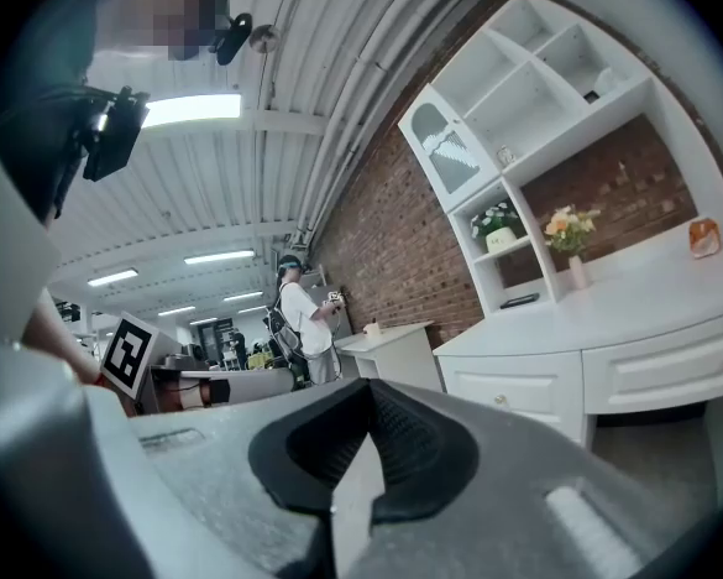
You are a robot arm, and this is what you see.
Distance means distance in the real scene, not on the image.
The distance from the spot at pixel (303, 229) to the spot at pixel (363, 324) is 72.5 inches.
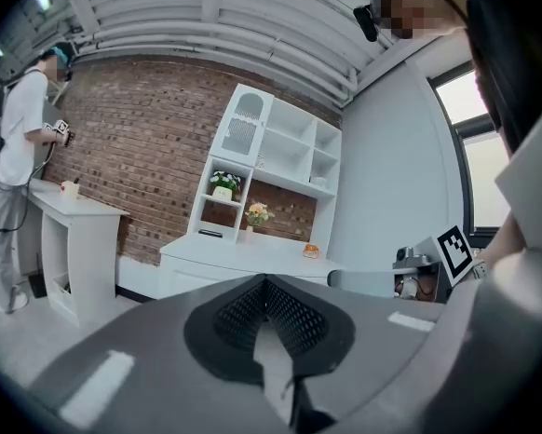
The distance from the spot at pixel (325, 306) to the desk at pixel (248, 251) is 28.7 inches.
